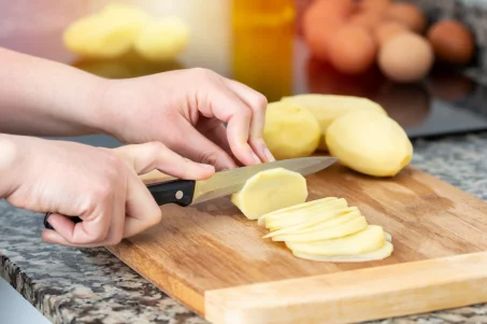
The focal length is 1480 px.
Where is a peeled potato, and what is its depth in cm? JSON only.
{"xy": [331, 109], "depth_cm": 113.2}
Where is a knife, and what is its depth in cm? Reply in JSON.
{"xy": [223, 182], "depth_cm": 97.4}
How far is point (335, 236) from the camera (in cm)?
91.1
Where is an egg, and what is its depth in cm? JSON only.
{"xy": [405, 57], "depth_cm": 133.3}
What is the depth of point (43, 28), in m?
1.179
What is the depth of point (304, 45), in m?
1.300
